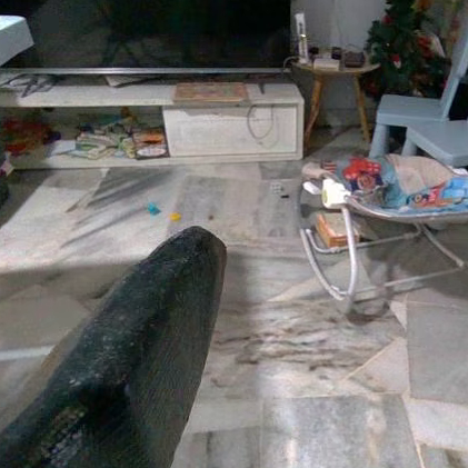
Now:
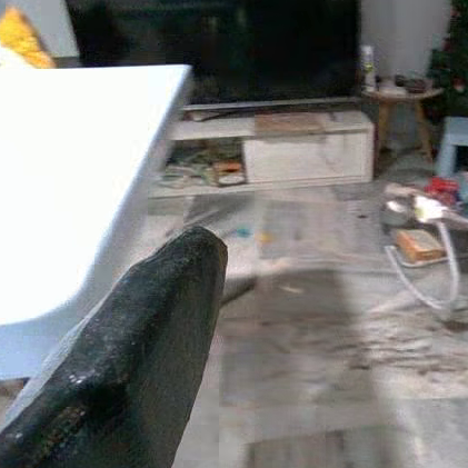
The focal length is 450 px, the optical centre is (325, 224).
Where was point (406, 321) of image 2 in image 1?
[307, 312]
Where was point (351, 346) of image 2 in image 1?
[244, 338]
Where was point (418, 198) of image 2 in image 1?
[326, 181]
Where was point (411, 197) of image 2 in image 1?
[322, 179]
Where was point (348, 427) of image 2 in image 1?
[221, 428]
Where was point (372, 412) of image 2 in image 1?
[250, 412]
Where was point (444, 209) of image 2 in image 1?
[346, 195]
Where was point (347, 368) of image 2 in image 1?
[234, 362]
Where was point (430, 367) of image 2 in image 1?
[322, 362]
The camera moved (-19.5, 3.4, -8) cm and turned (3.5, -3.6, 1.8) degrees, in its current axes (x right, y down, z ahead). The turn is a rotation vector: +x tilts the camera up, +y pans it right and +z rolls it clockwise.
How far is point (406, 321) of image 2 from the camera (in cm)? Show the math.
Same point in image 1: (307, 312)
Lens distortion: small
Without the rotation = (307, 312) rotated by (-3.5, 3.6, -1.8) degrees = (338, 341)
Shift in x = 338 - 406 = -68 px
Pixels from centre = 338 - 325 = 13 px
Depth = (focal length * move right - pixels from centre * move ahead) / shift = (450 * (-19.5) - 13 * (-8)) / (-68) = (-8775 - (-104)) / (-68) = -8671 / (-68) = 127.5 cm
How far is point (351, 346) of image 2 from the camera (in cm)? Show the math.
Same point in image 1: (244, 338)
Lens distortion: small
Without the rotation = (244, 338) rotated by (-3.5, 3.6, -1.8) degrees = (276, 369)
Shift in x = 276 - 351 = -75 px
Pixels from centre = 276 - 325 = -49 px
Depth = (focal length * move right - pixels from centre * move ahead) / shift = (450 * (-19.5) - (-49) * (-8)) / (-75) = (-8775 - 392) / (-75) = -9167 / (-75) = 122.2 cm
